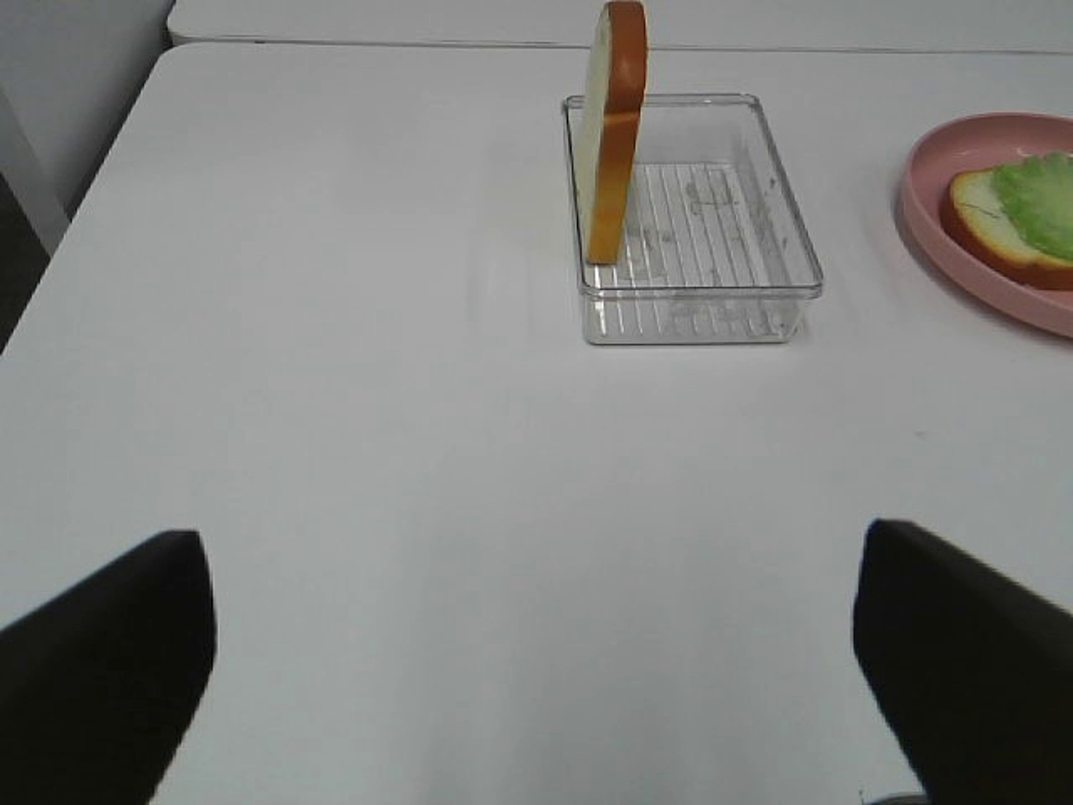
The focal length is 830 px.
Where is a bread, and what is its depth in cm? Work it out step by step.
Location: (974, 218)
Opposite edges: (952, 180), (1046, 288)
Size in the image = sqrt((1046 - 952)**2 + (288 - 180)**2) = 143 px
True size ~ 9.1 cm
Depth = focal length * true size / size in the image = 830 * 9.1 / 143 = 52.8 cm
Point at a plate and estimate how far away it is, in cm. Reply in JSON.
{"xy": [981, 141], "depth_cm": 59.0}
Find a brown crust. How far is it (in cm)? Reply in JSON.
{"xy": [1033, 275], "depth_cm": 50.2}
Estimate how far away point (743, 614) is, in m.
0.374
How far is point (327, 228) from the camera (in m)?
0.542
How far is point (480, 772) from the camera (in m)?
0.329
